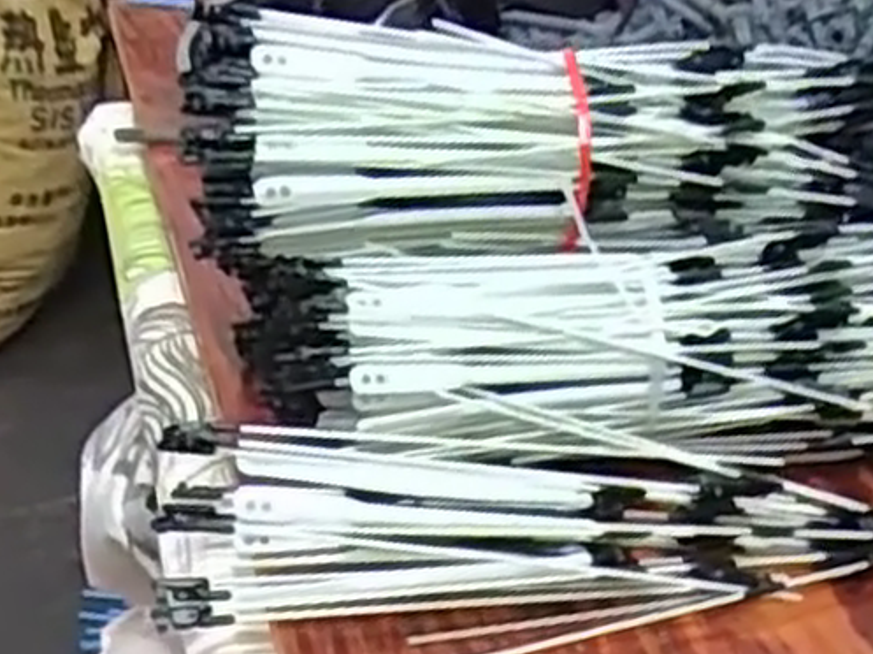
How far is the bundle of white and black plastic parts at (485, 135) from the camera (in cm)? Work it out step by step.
Opposite edges: (177, 140), (855, 198)
True span: about 30.9 cm
Apparent span = sqrt((855 - 177)^2 + (198 - 140)^2) = 680 px
Focal length: about 1320 px
Depth = focal length * true span / apparent span = 1320 * 30.9 / 680 = 60.0 cm
